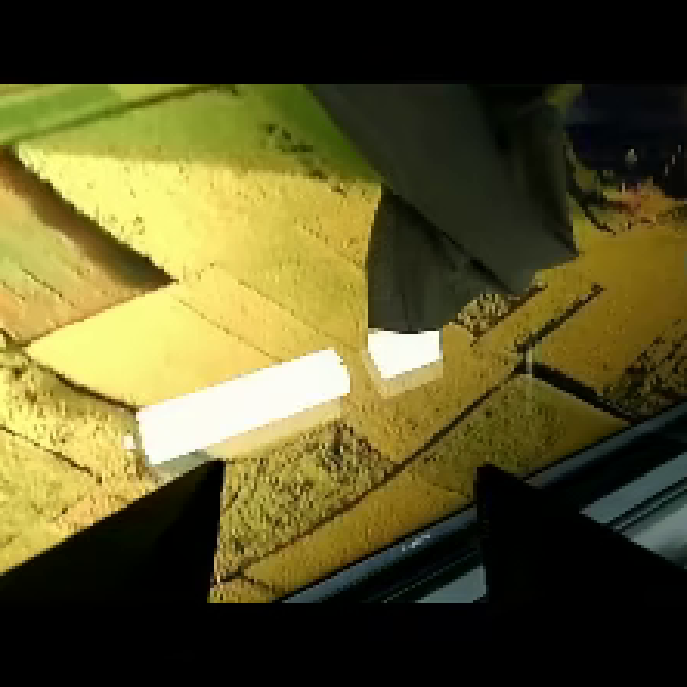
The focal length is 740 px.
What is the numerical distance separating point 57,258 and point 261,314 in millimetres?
102

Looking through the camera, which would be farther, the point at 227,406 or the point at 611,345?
the point at 611,345

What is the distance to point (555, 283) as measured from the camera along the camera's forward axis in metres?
0.488

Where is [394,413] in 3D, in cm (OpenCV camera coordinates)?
(3.0, 4.0, 42.9)

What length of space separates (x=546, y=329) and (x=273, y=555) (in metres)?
0.229

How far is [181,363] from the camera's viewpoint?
1.154ft

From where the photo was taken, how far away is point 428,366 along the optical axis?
438mm

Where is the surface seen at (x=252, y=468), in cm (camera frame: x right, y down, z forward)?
(-4.7, 6.5, 38.3)

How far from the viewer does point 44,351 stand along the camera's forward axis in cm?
31.5

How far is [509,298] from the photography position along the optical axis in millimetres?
467

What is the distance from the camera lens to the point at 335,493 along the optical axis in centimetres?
41.5

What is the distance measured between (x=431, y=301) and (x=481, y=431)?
0.096 m

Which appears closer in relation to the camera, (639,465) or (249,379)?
(249,379)

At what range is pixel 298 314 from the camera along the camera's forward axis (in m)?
0.384

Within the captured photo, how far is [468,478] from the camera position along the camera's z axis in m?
0.472

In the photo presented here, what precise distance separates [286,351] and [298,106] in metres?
0.122

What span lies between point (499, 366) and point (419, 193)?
13.0cm

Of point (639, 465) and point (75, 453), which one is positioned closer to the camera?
point (75, 453)

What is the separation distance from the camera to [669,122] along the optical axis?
0.530 meters

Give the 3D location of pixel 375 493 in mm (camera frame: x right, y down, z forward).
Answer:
(19, 88, 432)

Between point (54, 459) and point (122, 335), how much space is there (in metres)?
0.062
